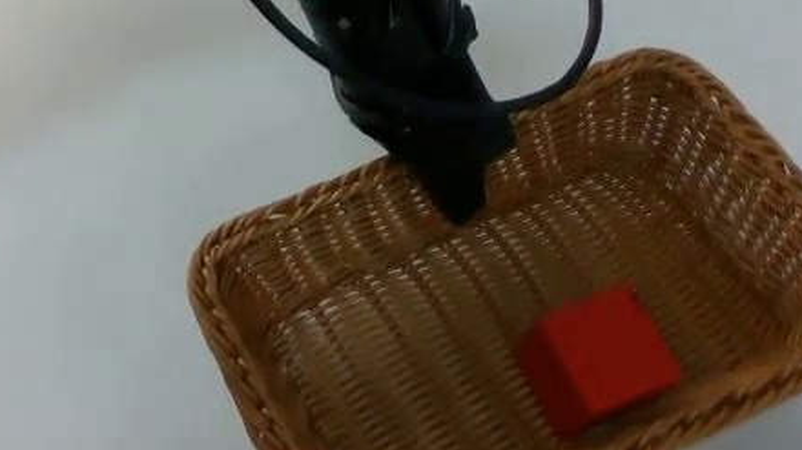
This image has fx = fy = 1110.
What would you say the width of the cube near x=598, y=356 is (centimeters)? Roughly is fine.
7 cm
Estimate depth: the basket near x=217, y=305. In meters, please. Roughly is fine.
0.51 m
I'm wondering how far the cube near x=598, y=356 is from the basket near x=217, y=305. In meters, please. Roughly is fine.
0.17 m
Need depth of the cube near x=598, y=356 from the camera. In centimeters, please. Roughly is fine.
50 cm
